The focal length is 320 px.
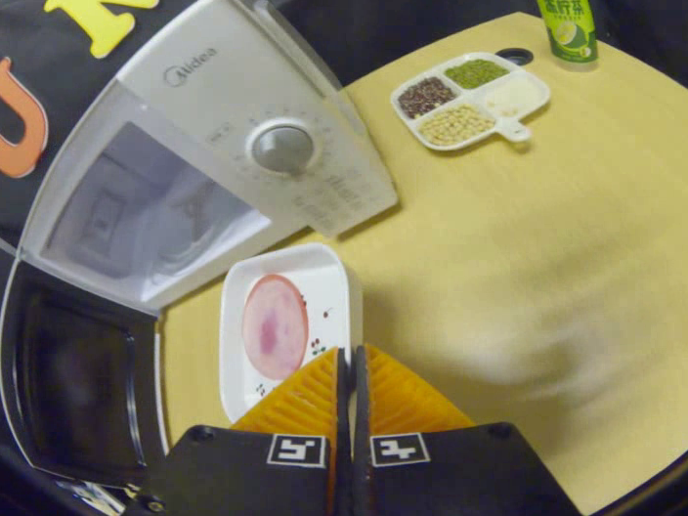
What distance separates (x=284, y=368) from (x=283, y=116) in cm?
18.4

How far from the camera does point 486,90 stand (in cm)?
26.7

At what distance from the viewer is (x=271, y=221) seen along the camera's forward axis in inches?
12.24

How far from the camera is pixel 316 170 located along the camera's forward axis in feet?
0.728

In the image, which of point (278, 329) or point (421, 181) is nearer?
point (278, 329)

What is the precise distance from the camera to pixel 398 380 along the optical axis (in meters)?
0.119

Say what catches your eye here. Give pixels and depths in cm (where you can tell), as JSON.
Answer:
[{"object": "green bottle", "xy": [561, 6]}, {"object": "open door", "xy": [79, 382]}, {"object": "microwave", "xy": [240, 143], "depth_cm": 18.3}, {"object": "white square plate", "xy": [322, 279], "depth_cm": 20.0}]

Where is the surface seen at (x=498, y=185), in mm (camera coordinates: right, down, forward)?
(136, -69, 243)

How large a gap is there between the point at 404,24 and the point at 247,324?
2.001ft

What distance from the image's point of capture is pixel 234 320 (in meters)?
0.234

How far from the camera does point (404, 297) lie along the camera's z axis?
254mm

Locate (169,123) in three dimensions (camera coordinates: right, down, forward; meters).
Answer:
(-0.122, -0.102, 0.172)

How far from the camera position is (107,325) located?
32.7cm

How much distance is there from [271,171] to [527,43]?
16.12 inches

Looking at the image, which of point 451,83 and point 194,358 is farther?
point 194,358

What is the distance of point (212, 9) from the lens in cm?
9.7

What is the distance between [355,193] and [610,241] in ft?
0.713

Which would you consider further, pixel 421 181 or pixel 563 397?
pixel 421 181
